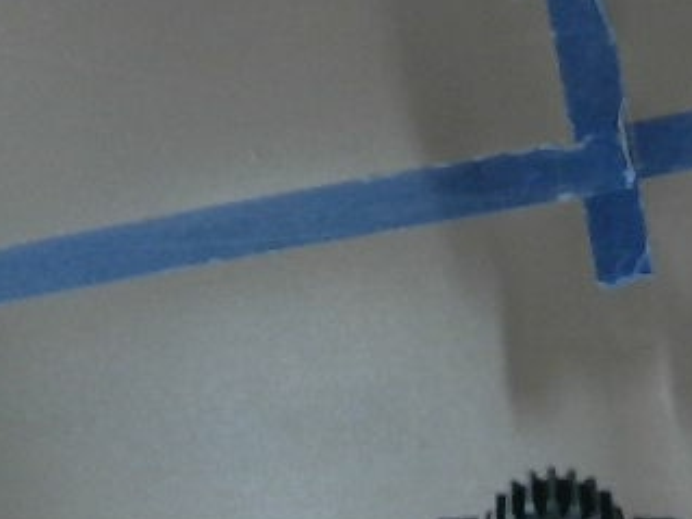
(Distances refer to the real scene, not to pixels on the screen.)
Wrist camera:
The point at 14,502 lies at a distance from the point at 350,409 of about 69 mm.
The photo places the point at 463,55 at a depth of 166 mm.
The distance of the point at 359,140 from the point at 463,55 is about 23 mm.
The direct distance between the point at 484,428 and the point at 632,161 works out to 56 mm.
